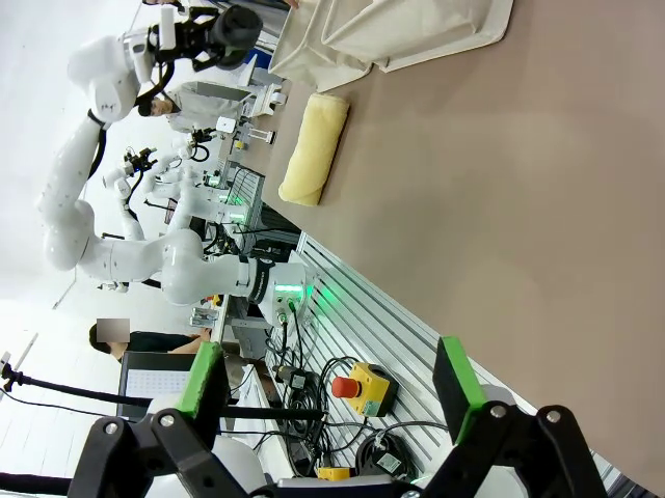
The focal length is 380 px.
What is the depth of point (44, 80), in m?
3.610
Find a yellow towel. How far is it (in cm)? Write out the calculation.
Pixel: (324, 118)
Edge pixels: (296, 202), (331, 95)
Apparent span = √((331 − 296)² + (202 − 95)²) = 113 px
Actual span ≈ 20.6 cm
Depth = focal length × actual span / apparent span = 380 × 20.6 / 113 = 69.3 cm
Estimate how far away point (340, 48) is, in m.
0.510
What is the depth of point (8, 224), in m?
3.845
